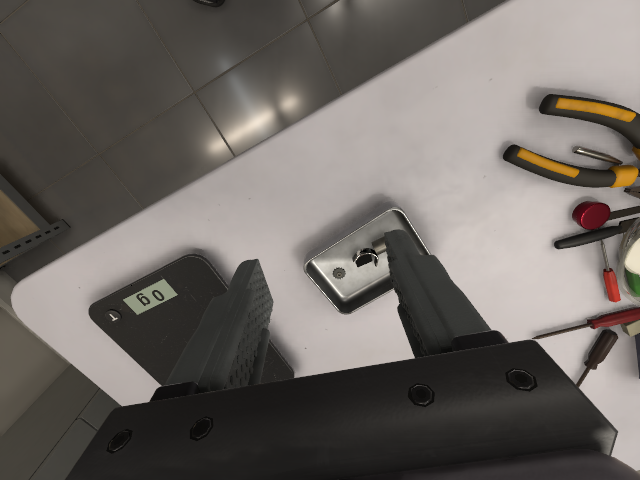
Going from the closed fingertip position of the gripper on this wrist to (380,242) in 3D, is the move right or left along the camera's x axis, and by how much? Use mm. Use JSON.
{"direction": "right", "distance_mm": 60}

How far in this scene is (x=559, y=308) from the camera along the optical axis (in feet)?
1.207

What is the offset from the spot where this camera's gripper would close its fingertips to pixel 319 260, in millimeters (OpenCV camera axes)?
(-4, 8, 183)

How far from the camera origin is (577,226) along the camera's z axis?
322mm

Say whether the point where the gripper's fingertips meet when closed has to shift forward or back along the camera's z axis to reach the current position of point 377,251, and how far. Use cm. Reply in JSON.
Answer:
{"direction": "forward", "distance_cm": 16.1}

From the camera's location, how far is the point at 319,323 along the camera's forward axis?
1.239ft

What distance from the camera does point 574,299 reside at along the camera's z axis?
36.2cm

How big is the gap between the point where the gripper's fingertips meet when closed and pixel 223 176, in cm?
19.4

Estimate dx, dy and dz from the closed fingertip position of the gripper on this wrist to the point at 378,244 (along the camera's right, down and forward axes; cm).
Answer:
(5.8, -1.0, 16.0)

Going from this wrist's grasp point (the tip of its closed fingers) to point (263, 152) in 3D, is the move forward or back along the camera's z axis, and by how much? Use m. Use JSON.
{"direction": "forward", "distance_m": 0.137}

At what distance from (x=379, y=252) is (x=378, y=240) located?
0.013 meters

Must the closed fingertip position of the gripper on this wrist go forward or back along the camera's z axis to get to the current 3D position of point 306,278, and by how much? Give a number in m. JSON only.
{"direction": "forward", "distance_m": 0.197}

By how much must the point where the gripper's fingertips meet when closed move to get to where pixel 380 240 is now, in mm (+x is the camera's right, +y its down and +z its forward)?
(61, -14, 161)

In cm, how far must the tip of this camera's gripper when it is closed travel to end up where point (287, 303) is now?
22.5

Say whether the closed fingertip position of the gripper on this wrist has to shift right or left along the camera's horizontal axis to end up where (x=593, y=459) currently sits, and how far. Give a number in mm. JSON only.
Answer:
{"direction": "right", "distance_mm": 35}

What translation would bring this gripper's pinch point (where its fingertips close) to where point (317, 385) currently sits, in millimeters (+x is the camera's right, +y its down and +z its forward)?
(-3, 15, -91)

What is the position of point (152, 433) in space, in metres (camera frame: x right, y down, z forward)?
(-0.034, 0.039, 0.061)

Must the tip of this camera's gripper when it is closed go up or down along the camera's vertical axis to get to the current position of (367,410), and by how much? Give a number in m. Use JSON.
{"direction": "down", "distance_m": 0.016}

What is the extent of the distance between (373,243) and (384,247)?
12 millimetres
